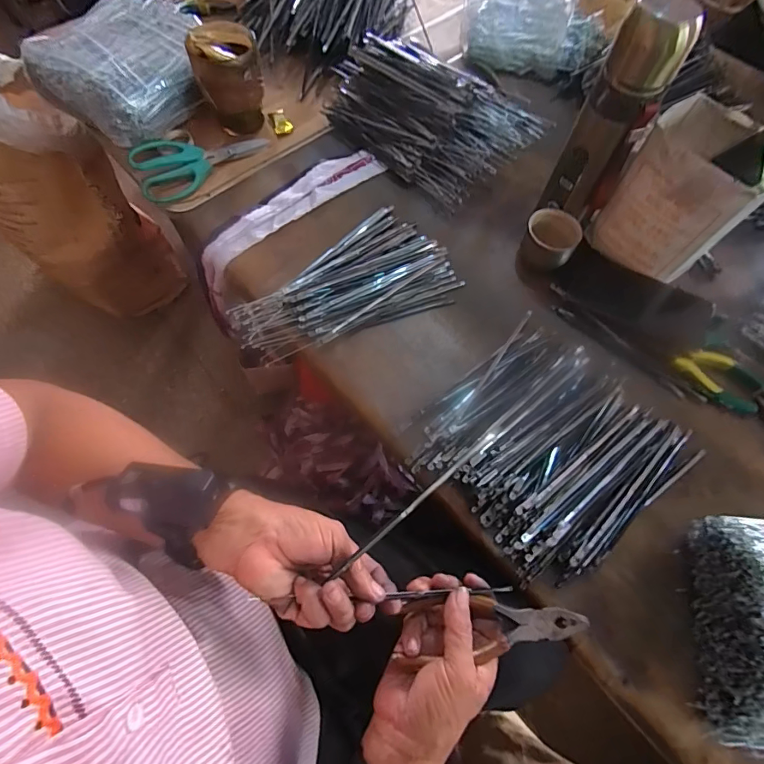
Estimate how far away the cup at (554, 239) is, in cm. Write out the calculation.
Edge pixels: (547, 207), (547, 272)
Actual size ≈ 7.9 cm
Apparent size = 272 - 207 = 65 px
Focal length ≈ 440 px
Distance from the camera = focal length · actual size / apparent size = 440 · 7.9 / 65 = 53.5 cm
